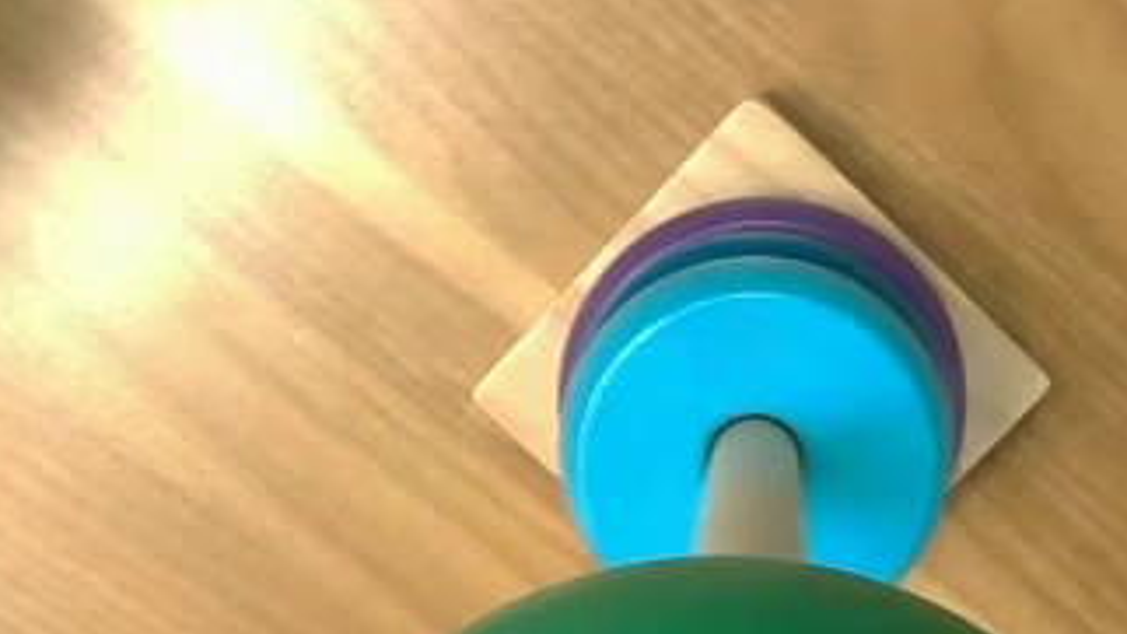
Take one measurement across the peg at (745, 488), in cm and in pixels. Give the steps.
True size: about 1.3 cm
Edge pixels: (705, 488), (803, 488)
Size in pixels = 803 - 705 = 98 px
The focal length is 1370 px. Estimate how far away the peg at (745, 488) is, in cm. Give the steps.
Depth = focal length * true size / size in pixels = 1370 * 1.3 / 98 = 18.2 cm
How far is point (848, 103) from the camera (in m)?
0.28
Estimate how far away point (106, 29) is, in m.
0.28
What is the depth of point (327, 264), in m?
0.29
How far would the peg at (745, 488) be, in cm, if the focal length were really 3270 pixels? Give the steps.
Depth = focal length * true size / size in pixels = 3270 * 1.3 / 98 = 43.4 cm
